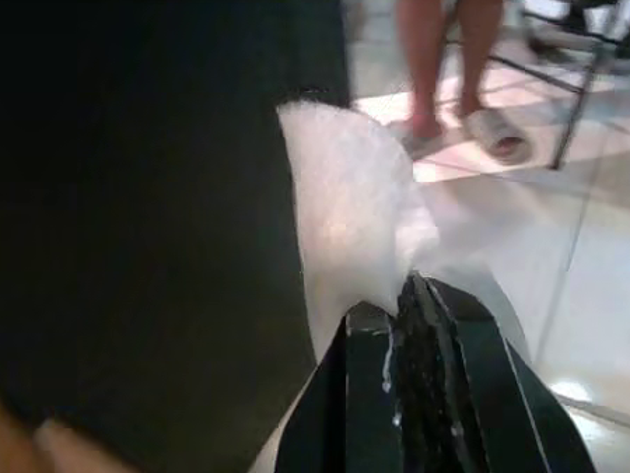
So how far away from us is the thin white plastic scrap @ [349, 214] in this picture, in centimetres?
9.6
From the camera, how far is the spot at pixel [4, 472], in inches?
18.9
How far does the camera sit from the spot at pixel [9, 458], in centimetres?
47.8
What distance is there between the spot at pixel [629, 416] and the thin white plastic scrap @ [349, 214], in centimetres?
92.6
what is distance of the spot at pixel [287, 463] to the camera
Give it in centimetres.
6.5
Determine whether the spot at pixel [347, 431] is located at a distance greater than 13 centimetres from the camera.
nope
